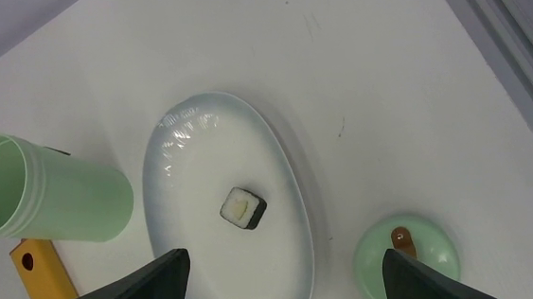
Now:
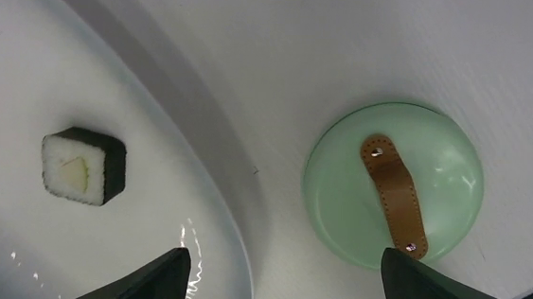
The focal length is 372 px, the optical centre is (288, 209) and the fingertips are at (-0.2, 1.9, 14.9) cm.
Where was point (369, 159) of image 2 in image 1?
[395, 240]
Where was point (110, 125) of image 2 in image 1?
[263, 193]
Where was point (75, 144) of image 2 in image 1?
[246, 194]
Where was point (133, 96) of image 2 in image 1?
[284, 178]
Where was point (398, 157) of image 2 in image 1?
[410, 240]
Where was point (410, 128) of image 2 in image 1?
[420, 228]
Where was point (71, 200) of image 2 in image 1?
[229, 222]
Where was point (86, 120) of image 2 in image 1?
[253, 188]
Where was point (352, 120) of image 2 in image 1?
[389, 220]
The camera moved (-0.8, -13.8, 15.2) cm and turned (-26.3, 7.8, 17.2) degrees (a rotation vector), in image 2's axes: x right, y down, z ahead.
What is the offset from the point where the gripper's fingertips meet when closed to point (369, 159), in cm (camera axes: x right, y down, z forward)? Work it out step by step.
Same point in image 1: (395, 240)
Lens distortion: small
Without the rotation = (395, 240) rotated by (26.3, -7.8, -17.2) degrees = (326, 38)
Parallax in y = 38 − 159 = -121 px
Pixels from centre = 38 − 209 = -171 px
Depth = (focal length × move down − pixels from centre × move ahead) ÷ parallax = (372 × (-13.8) − (-171) × 15.2) ÷ (-121) = (-5133.6 − (-2599.2)) ÷ (-121) = -2534.4 ÷ (-121) = 20.9 cm
Right of the camera = (x − centre x) × depth ÷ focal length = (369 − 288) × 20.9 ÷ 372 = 4.6 cm
Down from the camera = (y − centre y) × depth ÷ focal length = (159 − 209) × 20.9 ÷ 372 = -2.8 cm
Offset = (right, down, depth) − fingertips = (4.6, -2.8, 20.9) − (-0.2, 1.9, 14.9) = (4.8, -4.7, 6.0) cm
Between the fingers? no
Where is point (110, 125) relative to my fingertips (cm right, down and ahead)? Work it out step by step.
Same point in image 1: (263, 193)
Lens distortion: small
Without the rotation = (263, 193) rotated by (26.3, -7.8, -17.2) degrees = (172, 24)
Parallax in y = 24 − 125 = -101 px
Pixels from centre = 24 − 209 = -185 px
Depth = (focal length × move down − pixels from centre × move ahead) ÷ parallax = (372 × (-13.8) − (-185) × 15.2) ÷ (-101) = (-5133.6 − (-2812)) ÷ (-101) = -2321.6 ÷ (-101) = 23.0 cm
Right of the camera ≈ -11.2 cm
Down from the camera ≈ -5.3 cm
Offset = (right, down, depth) − fingertips = (-11.2, -5.3, 23.0) − (-0.2, 1.9, 14.9) = (-11.0, -7.2, 8.1) cm
Between the fingers? no
